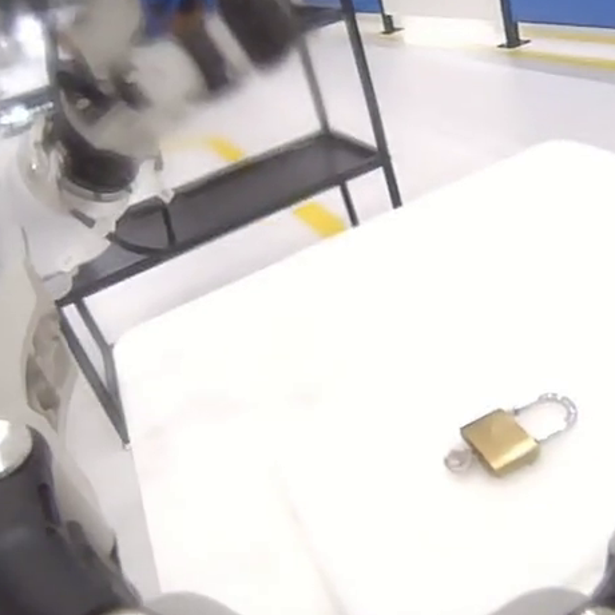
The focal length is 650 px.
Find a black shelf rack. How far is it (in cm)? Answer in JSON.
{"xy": [308, 166], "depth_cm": 161.5}
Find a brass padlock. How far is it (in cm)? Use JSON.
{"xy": [498, 441], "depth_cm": 42.5}
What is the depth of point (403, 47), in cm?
435.9
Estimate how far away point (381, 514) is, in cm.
40.6
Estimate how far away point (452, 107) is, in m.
3.040
